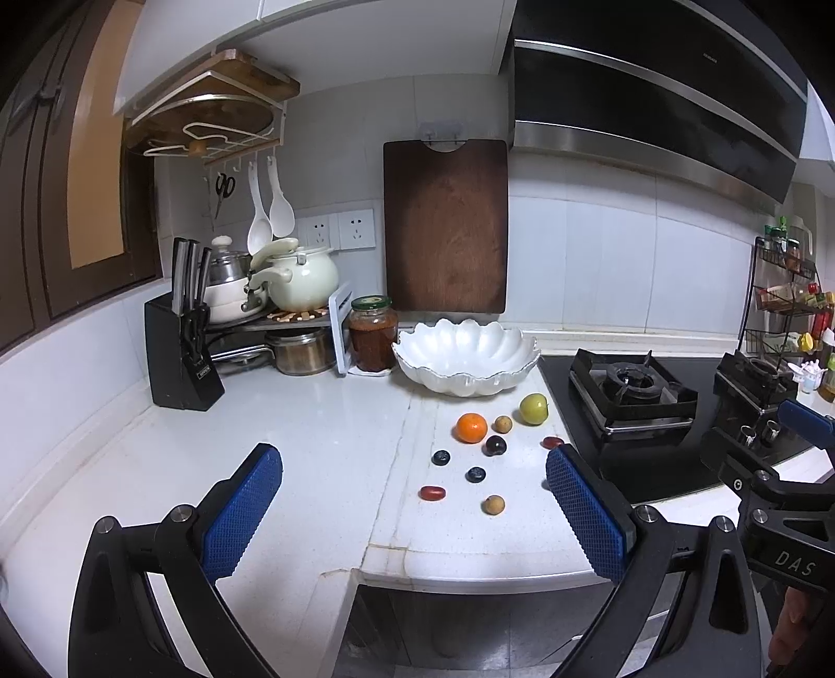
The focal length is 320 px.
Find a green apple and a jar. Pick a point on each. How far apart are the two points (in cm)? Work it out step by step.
Green apple: pixel (534, 408), depth ≈ 45.7 cm
Jar: pixel (372, 334), depth ≈ 62.7 cm
Offset in the image plane ≈ 28.9 cm
Depth offset = 62.7 - 45.7 = 17.0 cm
Total distance = √(offset in the image plane² + depth offset²) = √(28.9² + 17.0²) = 33.5 cm
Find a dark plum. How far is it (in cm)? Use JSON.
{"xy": [494, 446], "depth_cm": 41.1}
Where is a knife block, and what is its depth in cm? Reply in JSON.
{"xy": [180, 360], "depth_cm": 48.4}
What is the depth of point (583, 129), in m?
0.439
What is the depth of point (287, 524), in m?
0.315
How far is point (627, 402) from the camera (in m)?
0.460
